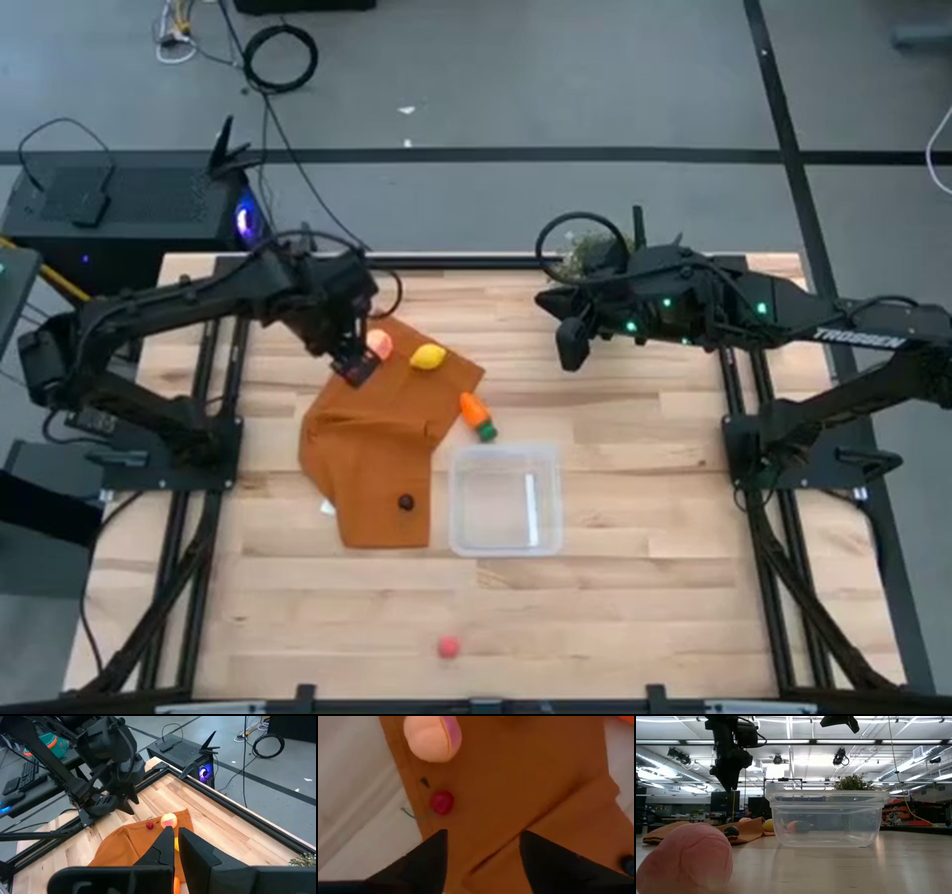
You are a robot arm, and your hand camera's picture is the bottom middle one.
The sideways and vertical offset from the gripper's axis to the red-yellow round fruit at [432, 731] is 0.038 m left and 0.054 m up.
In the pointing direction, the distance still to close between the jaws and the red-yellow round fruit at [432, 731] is 0.089 m.
